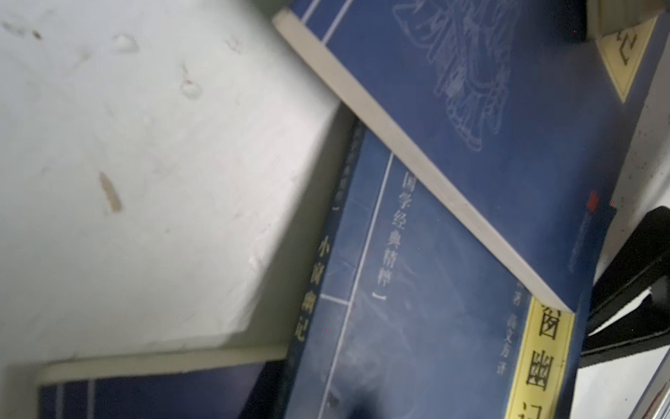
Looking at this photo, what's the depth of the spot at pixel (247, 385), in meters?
The spot at pixel (247, 385) sits about 0.089 meters away.

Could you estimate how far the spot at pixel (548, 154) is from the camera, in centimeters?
The camera is 12.0 centimeters from the spot at pixel (548, 154).

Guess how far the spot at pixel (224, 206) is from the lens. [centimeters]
Its depth is about 8.9 centimeters.

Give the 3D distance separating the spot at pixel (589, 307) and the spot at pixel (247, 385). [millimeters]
Roughly 149 millimeters.

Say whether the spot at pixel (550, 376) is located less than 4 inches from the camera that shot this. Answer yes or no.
no

